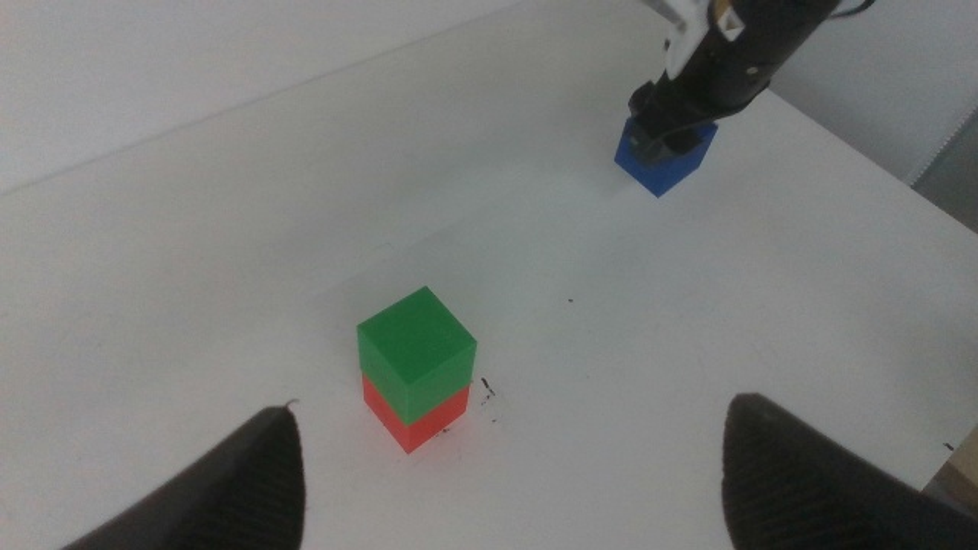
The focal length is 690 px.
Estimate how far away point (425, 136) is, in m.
0.67
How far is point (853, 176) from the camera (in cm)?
68.8
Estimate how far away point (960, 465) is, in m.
0.51
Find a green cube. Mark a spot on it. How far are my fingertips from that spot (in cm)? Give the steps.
Where the fingertips would meet: at (511, 455), depth ≈ 11.9 cm
Green cube: at (416, 342), depth ≈ 40.5 cm
Forward = object depth - fingertip depth = 40.5 - 11.9 = 28.6 cm
Right of the fingertips ≈ -4.6 cm
Down from the fingertips ≈ 0.9 cm
Distance = √(forward² + right² + down²) = √(28.6² + (-4.6)² + 0.9²) = 29.0 cm
